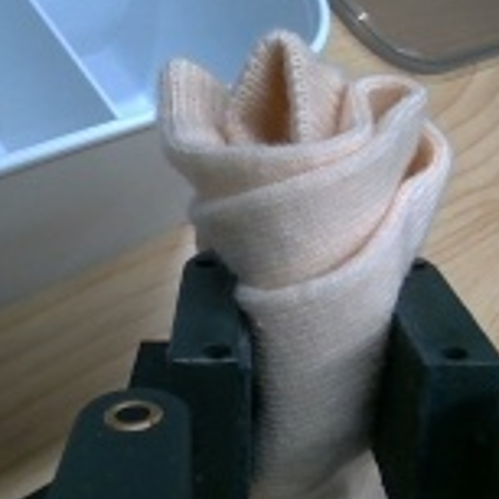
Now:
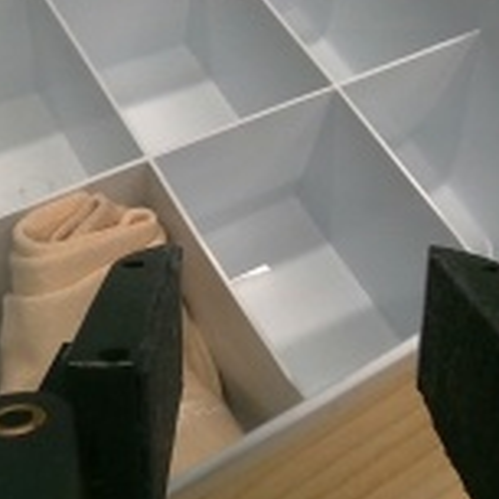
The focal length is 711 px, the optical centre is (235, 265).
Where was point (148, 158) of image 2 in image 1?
out of view
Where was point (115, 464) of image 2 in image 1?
on the gripper
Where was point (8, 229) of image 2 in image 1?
out of view
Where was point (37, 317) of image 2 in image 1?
out of view
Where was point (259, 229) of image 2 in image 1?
out of view
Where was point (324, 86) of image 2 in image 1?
out of view
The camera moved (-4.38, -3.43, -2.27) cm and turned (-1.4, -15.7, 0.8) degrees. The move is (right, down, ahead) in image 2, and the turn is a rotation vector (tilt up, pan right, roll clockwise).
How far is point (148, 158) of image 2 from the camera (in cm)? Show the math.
Same point in image 1: out of view, so can't triangulate
Depth by eye ≈ 18.2 cm
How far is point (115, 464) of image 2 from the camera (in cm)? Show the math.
Same point in image 1: it moves with the camera, so can't triangulate
Depth by eye ≈ 7.5 cm
